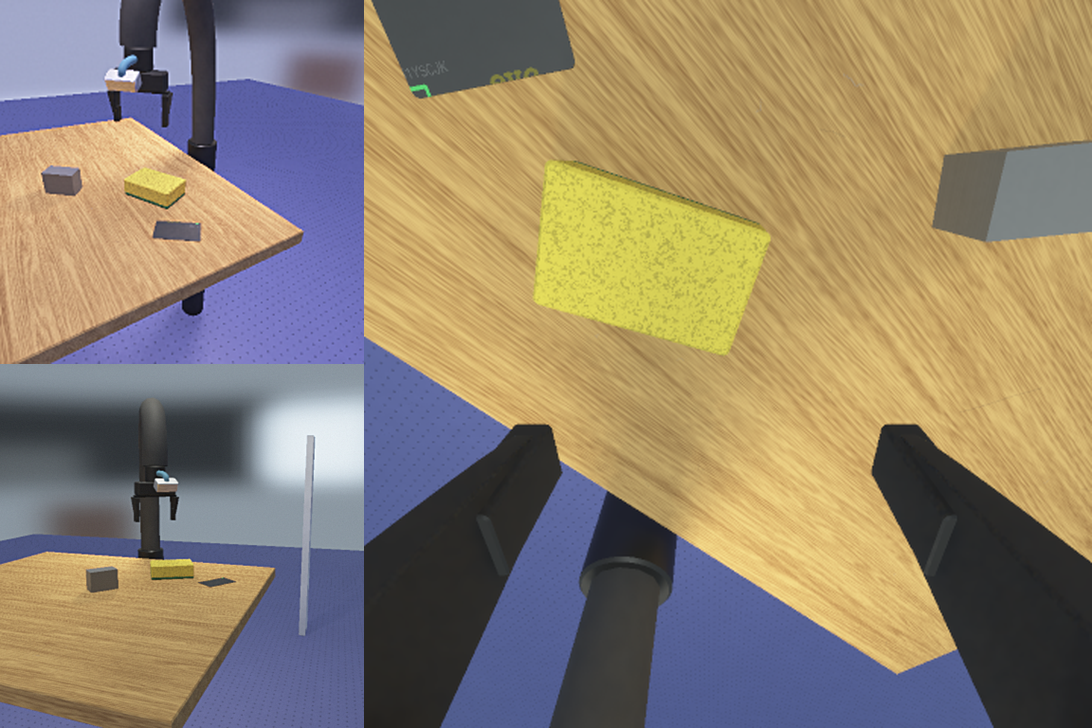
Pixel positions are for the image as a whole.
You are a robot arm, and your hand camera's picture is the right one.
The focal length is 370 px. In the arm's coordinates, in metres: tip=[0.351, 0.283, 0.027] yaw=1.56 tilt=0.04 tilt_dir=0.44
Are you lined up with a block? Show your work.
Block: pixel (1045, 189)
Spot straight below the gripper: (713, 314)
Error right in the picture ≈ 0.151 m
Error up in the picture ≈ 0.065 m
Picture right, in the arm's axes = (cos(yaw), sin(yaw)) = (cos(1.56), sin(1.56)) = (0.011, 1.000)
Picture up, in the arm's axes = (-sin(yaw), cos(yaw)) = (-1.000, 0.011)
Move = error right × picture right + error up × picture up = 0.151 × (0.011, 1.000) + 0.065 × (-1.000, 0.011) = (-0.063, 0.152) m
New position = tip + move = (0.351, 0.283) + (-0.063, 0.152) = (0.288, 0.435) m
Distance to move = √((-0.063)² + 0.152²) = 0.165 m
Lined up (within 0.02 m)? 0.165 ≥ 0.02, so no
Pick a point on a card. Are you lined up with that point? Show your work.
Card: pixel (473, 41)
Spot straight below the gripper: (713, 314)
Error right in the picture ≈ -0.116 m
Error up in the picture ≈ 0.127 m
Picture right, in the arm's axes = (cos(yaw), sin(yaw)) = (cos(1.56), sin(1.56)) = (0.011, 1.000)
Picture up, in the arm's axes = (-sin(yaw), cos(yaw)) = (-1.000, 0.011)
Move = error right × picture right + error up × picture up = -0.116 × (0.011, 1.000) + 0.127 × (-1.000, 0.011) = (-0.128, -0.115) m
New position = tip + move = (0.351, 0.283) + (-0.128, -0.115) = (0.223, 0.168) m
Distance to move = √((-0.128)² + (-0.115)²) = 0.172 m
Lined up (within 0.02 m)? 0.172 ≥ 0.02, so no
